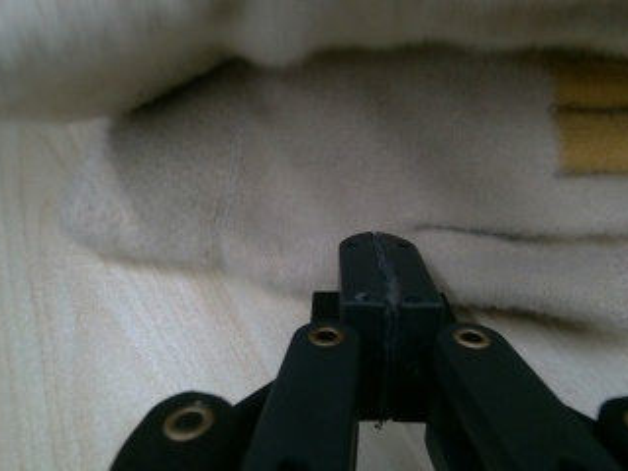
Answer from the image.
> What is the distance between the camera and the point at [228, 395] (centimeters)? Return JSON.
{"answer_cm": 10.6}
> Please report the distance between the lens and the point at [517, 126]. [centimeters] Return JSON.
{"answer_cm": 10.9}
> How far is the point at [379, 230] from where the picture was taken (centimeters)? Return JSON.
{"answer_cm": 10.1}
> Tell me how far into the scene the cream glove seen at [338, 177] sits, measured from the camera. [centimeters] Return JSON.
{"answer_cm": 11.3}
> Give me the depth of the point at [485, 67]. [centimeters] Return JSON.
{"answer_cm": 11.8}
> In this picture, how far from the camera is the point at [379, 120] (centimeters)? Return JSON.
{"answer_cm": 11.9}
